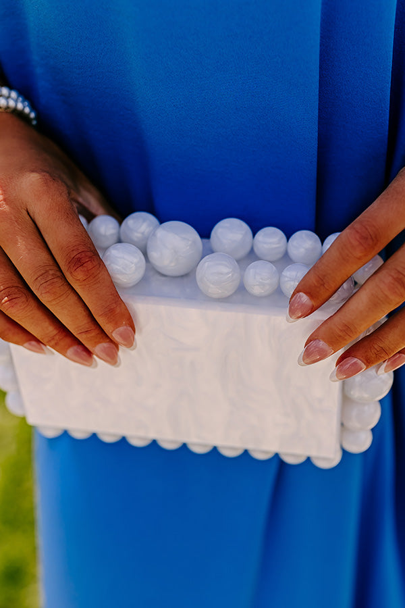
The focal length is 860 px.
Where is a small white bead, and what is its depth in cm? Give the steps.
Location: (174, 248)
Edges: (147, 250), (202, 246)
Size in the image = √((202 - 147)² + (250 - 246)²) = 55 px
Physical size ≈ 2.8 cm
Distance = focal length · physical size / size in the image = 860 · 2.8 / 55 = 43.8 cm
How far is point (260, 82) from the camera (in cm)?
42.4
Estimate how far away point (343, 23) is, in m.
0.413
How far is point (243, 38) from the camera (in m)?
0.412
